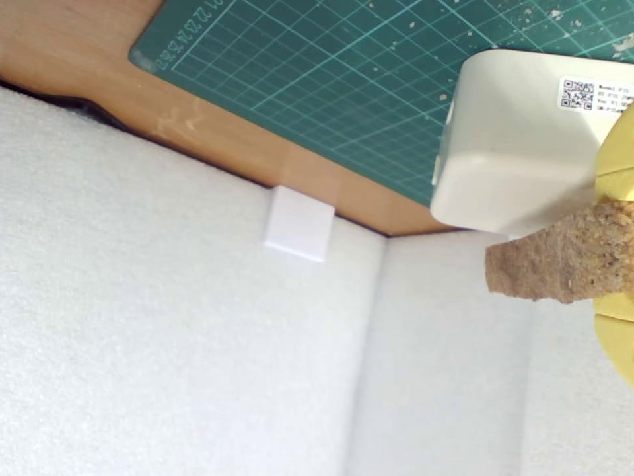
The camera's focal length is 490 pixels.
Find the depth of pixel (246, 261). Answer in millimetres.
Roughly 511 millimetres
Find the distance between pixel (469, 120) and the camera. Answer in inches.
Roughly 9.3 inches
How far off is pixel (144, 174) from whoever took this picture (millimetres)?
Roughly 460 millimetres
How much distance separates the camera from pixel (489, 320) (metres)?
Roughly 0.478 metres
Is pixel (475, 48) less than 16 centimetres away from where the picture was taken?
No
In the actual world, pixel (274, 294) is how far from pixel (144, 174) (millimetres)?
Roughly 177 millimetres
